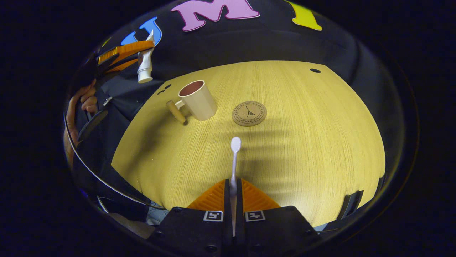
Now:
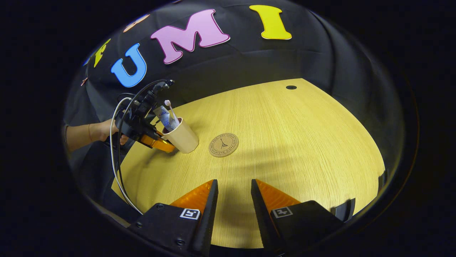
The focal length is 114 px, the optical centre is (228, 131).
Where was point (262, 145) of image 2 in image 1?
[292, 119]
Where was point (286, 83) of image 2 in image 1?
[310, 66]
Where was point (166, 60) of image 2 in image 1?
[185, 28]
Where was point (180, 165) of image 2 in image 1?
[197, 131]
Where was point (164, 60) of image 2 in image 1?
[183, 28]
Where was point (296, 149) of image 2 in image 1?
[324, 129]
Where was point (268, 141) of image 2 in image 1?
[298, 116]
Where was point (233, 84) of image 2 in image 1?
[255, 56]
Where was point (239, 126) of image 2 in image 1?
[266, 97]
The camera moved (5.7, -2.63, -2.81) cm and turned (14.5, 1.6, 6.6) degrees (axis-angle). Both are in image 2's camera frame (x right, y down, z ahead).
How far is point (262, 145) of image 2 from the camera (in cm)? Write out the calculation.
Same point in image 1: (292, 119)
Lens distortion: too large to triangulate
Estimated depth ≈ 26.9 cm
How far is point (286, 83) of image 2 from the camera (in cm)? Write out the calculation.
Same point in image 1: (310, 66)
Lens distortion: too large to triangulate
Estimated depth ≈ 48.7 cm
